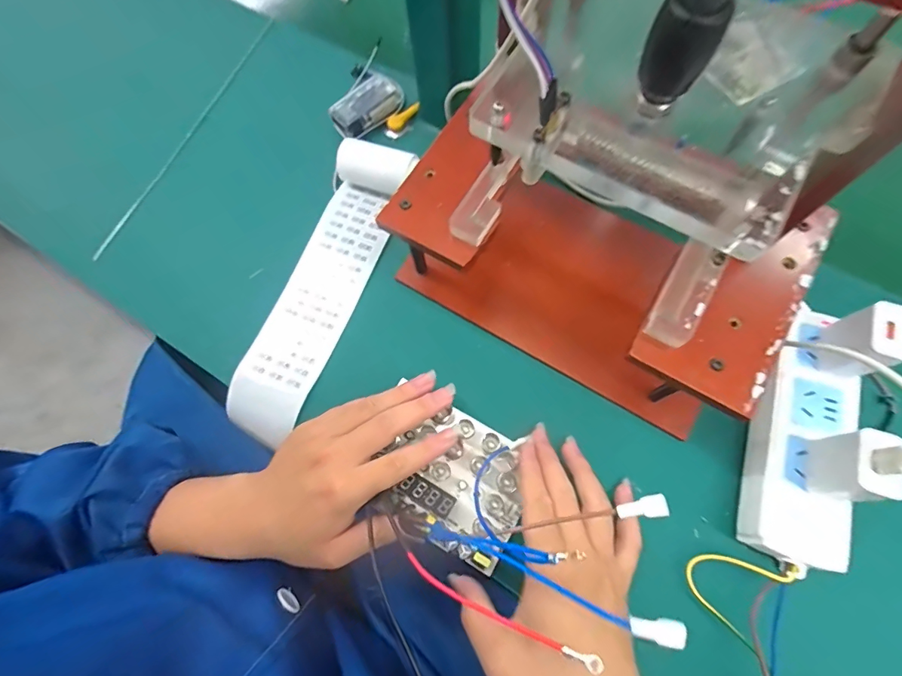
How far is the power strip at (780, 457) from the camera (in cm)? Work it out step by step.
Endpoints: (817, 313), (801, 577)
True size ≈ 18.2 cm
Apparent size = √((817 − 801)² + (577 − 313)²) = 264 px
Focal length ≈ 440 px
Depth = focal length × true size / apparent size = 440 × 18.2 / 264 = 30.3 cm
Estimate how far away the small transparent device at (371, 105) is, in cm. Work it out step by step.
Endpoints: (337, 130), (397, 83)
True size ≈ 7.5 cm
Apparent size = √((397 − 337)² + (130 − 83)²) = 76 px
Depth = focal length × true size / apparent size = 440 × 7.5 / 76 = 43.4 cm
